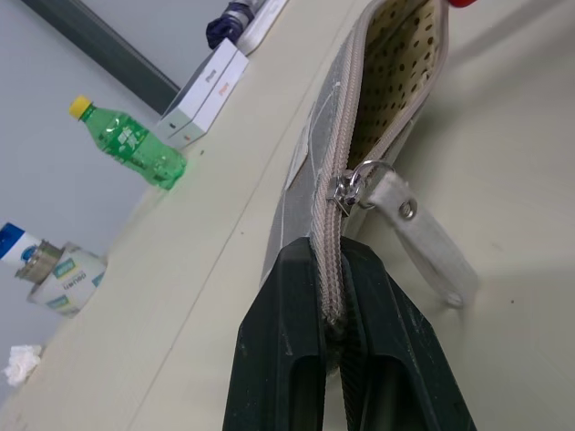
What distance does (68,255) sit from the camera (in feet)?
1.532

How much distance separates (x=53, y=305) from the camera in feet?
1.507

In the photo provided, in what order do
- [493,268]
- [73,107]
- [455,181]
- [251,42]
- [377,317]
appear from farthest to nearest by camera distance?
1. [251,42]
2. [73,107]
3. [455,181]
4. [493,268]
5. [377,317]

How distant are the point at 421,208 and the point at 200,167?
0.398 metres

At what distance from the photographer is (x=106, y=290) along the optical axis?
43.7 cm

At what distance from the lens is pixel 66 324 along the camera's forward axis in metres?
0.477

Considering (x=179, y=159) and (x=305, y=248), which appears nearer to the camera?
(x=305, y=248)

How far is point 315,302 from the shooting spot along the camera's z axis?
0.067 metres

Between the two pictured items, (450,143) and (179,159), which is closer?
(450,143)

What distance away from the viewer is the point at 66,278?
45.6 centimetres

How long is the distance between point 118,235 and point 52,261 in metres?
0.109

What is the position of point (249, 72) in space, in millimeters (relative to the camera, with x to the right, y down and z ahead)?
(-58, -219, 552)

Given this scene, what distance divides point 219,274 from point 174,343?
0.183 ft

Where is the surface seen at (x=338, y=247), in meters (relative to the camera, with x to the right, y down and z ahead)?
(0.011, 0.007, 0.080)

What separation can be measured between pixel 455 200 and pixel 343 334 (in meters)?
0.095

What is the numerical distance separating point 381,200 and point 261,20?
0.634 meters

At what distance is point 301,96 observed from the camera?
1.119 feet

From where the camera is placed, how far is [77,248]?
0.486m

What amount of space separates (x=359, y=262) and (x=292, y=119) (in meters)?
0.263

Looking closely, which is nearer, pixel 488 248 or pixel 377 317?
pixel 377 317

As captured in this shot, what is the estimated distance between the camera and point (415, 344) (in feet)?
0.202

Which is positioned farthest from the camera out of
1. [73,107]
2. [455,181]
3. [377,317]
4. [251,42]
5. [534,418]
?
[251,42]

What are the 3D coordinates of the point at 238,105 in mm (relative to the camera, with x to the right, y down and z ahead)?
(-66, -149, 487)
